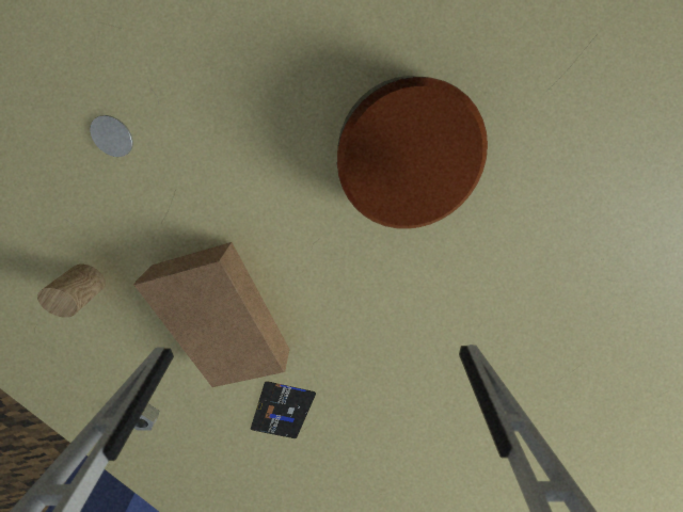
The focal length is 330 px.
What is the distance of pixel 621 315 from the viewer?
0.917 feet

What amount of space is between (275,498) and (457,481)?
9.61 inches

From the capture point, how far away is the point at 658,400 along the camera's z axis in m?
0.334

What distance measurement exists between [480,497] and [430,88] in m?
0.513

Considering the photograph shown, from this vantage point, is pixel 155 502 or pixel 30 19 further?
pixel 155 502

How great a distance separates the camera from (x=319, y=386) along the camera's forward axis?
1.084 ft

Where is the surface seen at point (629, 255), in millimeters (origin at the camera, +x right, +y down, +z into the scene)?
(221, 0, 250)

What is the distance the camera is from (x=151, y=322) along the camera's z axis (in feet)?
0.953

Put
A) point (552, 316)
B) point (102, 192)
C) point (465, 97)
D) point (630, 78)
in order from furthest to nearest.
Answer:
point (552, 316) > point (102, 192) > point (630, 78) > point (465, 97)

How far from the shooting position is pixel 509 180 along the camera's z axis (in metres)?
0.222

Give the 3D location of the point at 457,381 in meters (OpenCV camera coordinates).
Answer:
(0.115, 0.125, 0.324)

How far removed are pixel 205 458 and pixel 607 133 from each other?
1.656 feet

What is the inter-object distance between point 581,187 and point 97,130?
0.322 m

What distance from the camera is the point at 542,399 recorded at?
1.102 feet

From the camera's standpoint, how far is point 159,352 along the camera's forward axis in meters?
0.118

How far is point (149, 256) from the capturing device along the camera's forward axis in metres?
0.256

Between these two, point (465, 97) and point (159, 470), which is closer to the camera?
point (465, 97)
